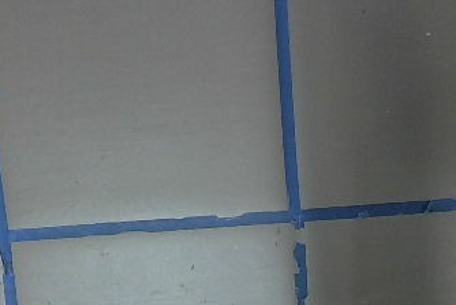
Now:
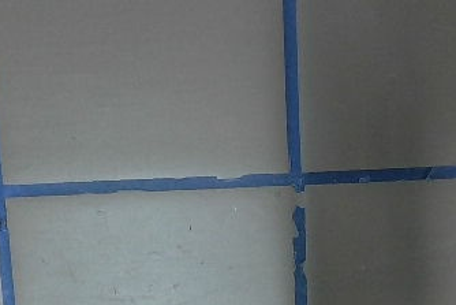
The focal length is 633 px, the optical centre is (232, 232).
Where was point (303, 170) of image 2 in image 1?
[302, 207]
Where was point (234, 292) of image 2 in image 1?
out of view
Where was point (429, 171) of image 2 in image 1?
[427, 205]
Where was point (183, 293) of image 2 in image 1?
out of view
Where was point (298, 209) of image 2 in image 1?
[298, 246]
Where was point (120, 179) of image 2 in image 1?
[123, 221]
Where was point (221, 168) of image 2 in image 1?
[221, 208]
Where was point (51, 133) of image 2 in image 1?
[54, 178]
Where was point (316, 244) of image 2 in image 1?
[317, 279]
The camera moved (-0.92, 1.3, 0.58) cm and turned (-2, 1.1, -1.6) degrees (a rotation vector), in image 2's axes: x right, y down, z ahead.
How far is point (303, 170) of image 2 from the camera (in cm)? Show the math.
Same point in image 1: (302, 207)
Lens distortion: small
With the camera's turn undone = (302, 207) rotated by (2, -1.1, 1.6) degrees = (291, 187)
Shift in y = 187 - 170 = 17 px
Pixels from centre = 187 - 232 = -45 px
Depth = (focal length * move down - pixels from centre * move ahead) / shift = (633 * 1.3 - (-45) * 0.58) / 17 = (822.9 - (-26.1)) / 17 = 849 / 17 = 49.9 cm
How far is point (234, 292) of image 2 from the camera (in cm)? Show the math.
Same point in image 1: out of view, so can't triangulate
Depth by eye: about 51.8 cm
